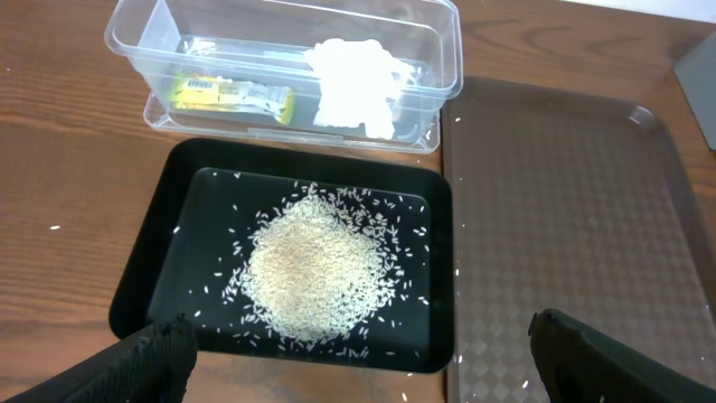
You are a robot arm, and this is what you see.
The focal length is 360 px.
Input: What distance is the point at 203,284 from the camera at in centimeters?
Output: 32.5 cm
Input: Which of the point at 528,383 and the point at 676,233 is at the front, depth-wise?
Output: The point at 528,383
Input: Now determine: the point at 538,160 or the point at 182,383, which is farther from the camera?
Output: The point at 538,160
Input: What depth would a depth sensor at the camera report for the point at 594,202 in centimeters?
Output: 41.6 cm
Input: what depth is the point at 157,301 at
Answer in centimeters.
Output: 31.5 cm
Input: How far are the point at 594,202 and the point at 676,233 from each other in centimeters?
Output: 9.7 cm
